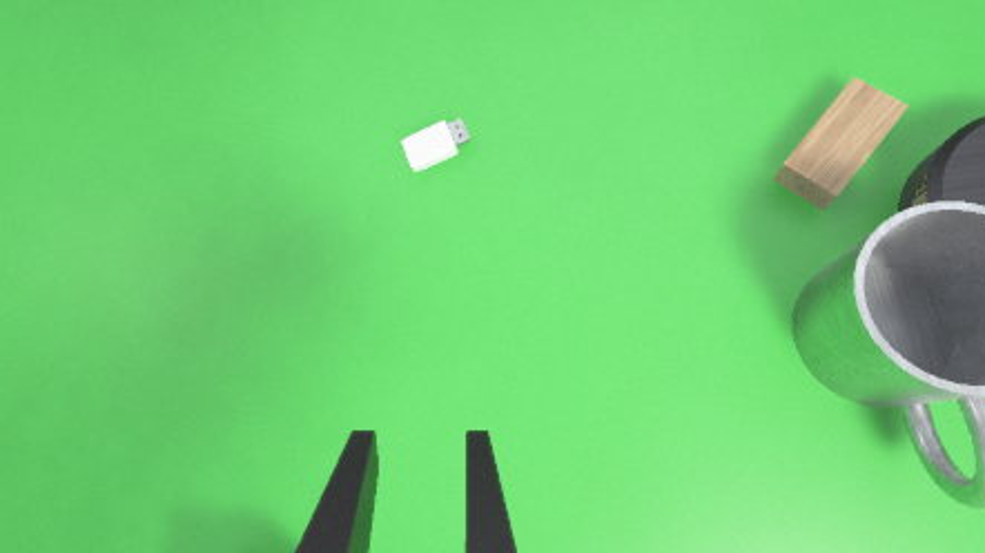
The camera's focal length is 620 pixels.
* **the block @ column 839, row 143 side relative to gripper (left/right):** Right
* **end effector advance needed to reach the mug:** 11.7 centimetres
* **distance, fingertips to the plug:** 22.5 centimetres
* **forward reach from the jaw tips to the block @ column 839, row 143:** 17.4 centimetres
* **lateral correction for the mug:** Right
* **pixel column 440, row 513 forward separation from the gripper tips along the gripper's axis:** 8.9 centimetres
